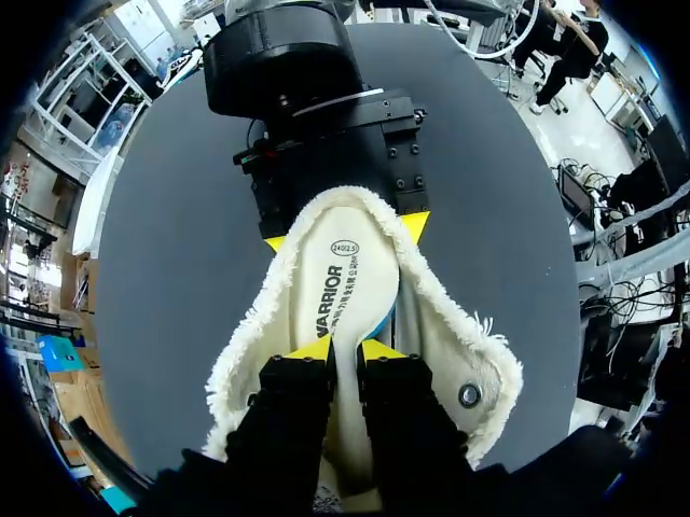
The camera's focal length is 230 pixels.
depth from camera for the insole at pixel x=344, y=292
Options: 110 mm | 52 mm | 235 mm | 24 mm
110 mm
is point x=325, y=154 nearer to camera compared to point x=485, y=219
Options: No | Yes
Yes
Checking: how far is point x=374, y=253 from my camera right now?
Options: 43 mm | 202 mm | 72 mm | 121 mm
121 mm
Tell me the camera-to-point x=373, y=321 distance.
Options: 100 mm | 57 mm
100 mm
